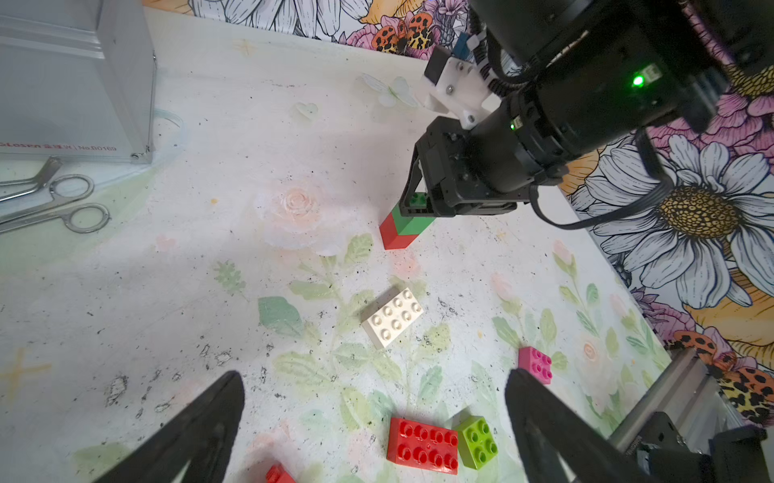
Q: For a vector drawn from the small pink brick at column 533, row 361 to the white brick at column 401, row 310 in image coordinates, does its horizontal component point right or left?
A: left
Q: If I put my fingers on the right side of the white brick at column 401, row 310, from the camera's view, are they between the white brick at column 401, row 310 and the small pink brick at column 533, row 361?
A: yes
